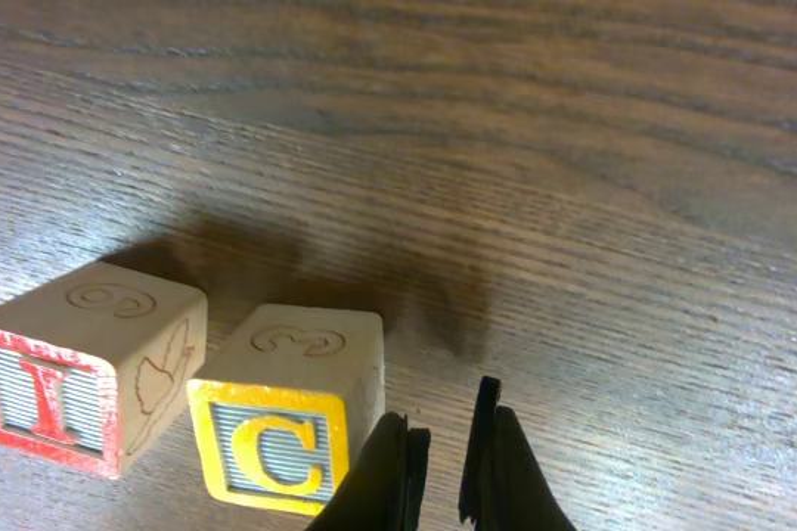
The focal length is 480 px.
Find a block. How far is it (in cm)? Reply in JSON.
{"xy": [87, 348], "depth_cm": 8.7}
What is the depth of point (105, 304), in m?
0.098
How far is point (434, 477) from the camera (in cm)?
12.3
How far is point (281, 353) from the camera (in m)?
0.093
